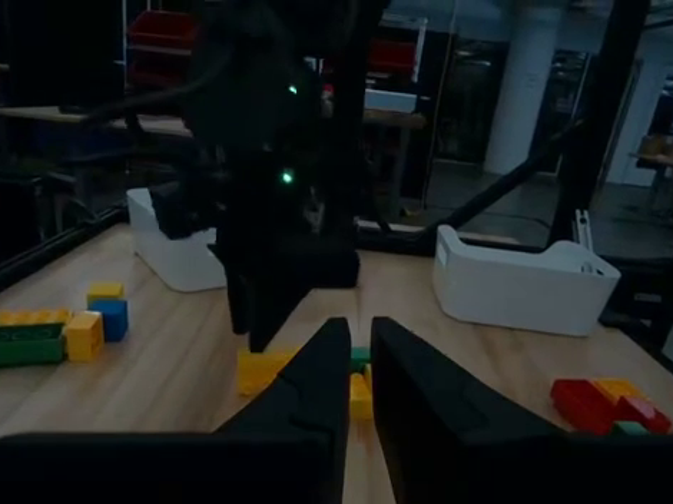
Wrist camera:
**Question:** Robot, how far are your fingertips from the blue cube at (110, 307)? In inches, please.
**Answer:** 15.1in

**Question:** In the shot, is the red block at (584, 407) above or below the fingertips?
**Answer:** below

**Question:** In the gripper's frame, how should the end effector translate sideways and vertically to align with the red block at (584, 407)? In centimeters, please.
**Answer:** 20.2cm right; 18.2cm down

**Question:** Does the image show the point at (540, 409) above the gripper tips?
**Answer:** no

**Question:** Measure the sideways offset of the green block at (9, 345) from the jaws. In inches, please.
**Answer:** 10.4in left

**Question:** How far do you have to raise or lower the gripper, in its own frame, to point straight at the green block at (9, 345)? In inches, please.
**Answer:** 5.3in down

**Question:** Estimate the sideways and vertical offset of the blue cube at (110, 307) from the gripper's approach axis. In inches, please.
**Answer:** 8.2in left; 5.1in down

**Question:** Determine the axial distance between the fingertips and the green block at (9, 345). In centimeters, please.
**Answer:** 22.8cm

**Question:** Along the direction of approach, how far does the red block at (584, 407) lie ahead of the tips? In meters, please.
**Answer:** 0.215m

